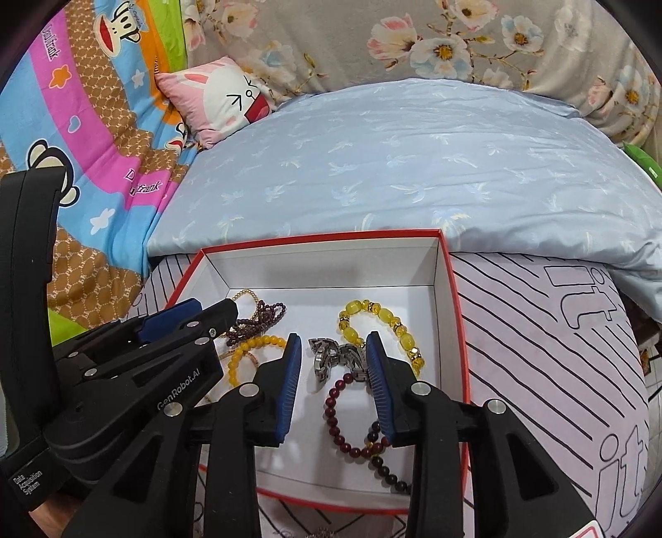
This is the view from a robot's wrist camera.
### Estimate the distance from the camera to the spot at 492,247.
8.6 inches

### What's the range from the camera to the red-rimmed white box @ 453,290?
5.7 inches

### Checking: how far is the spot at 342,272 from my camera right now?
9.1 inches

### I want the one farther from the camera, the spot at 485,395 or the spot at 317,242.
the spot at 317,242

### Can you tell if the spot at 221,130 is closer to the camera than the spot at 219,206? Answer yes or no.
no

